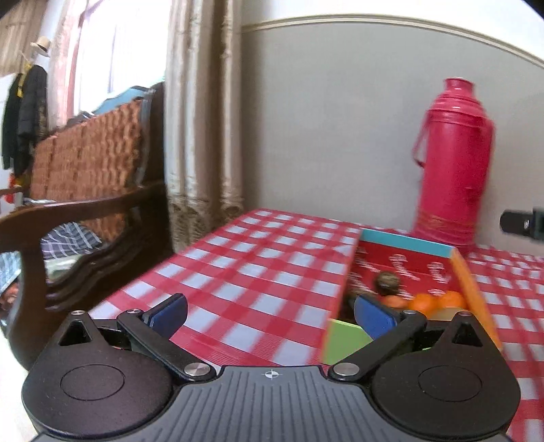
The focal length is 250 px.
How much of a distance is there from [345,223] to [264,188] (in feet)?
0.859

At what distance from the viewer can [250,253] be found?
0.437 metres

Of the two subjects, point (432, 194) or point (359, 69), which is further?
point (359, 69)

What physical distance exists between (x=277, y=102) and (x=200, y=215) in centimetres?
37.0

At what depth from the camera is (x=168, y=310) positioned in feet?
0.348

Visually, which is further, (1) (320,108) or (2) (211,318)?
(1) (320,108)

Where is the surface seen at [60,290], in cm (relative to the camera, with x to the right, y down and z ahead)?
(-53.5, 14.0, 46.5)

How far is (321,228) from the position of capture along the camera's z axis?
0.564 m

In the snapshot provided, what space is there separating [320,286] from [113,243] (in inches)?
24.56

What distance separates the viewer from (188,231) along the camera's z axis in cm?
67.3

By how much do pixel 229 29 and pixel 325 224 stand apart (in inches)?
23.00

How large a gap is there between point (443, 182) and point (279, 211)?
410 millimetres

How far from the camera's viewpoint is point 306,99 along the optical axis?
1.952ft

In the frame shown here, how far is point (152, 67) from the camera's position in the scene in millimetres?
873

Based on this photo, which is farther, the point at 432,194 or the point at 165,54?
the point at 165,54

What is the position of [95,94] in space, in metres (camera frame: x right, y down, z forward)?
(-1.082, -0.863, 1.095)

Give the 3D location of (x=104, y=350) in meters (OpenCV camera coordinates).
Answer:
(-0.051, 0.035, 0.059)

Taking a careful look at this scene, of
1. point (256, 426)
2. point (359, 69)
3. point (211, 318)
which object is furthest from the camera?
point (359, 69)

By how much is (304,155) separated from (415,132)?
0.985 feet

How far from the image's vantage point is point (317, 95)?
1.895 feet

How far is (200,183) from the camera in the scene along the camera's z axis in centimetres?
63.0

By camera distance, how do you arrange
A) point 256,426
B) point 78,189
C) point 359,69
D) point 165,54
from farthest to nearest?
1. point 78,189
2. point 165,54
3. point 359,69
4. point 256,426

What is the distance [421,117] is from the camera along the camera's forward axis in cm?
48.7
